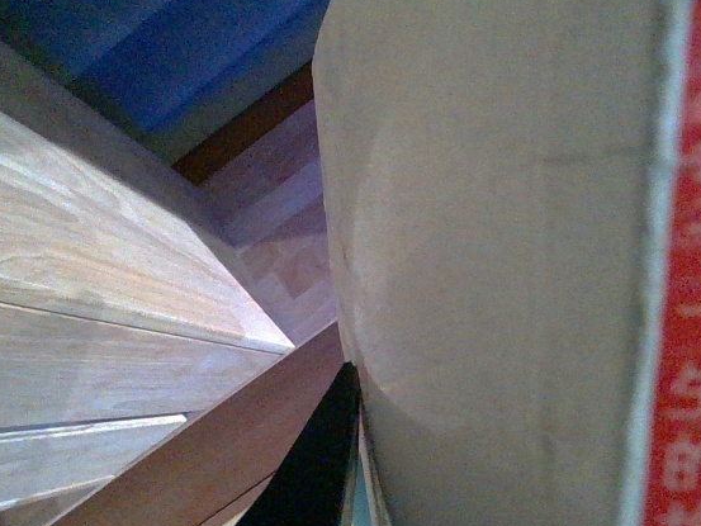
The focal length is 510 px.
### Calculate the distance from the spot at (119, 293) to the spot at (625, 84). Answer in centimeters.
33 cm.

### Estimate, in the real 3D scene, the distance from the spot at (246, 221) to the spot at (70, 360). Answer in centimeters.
38 cm.

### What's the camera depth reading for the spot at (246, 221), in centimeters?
69 cm.

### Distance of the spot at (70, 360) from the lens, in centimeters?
33 cm.

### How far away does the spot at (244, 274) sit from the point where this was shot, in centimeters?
64 cm.

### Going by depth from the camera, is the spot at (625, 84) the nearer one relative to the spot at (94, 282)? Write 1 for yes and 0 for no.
1

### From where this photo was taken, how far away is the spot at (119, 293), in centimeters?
32 cm.

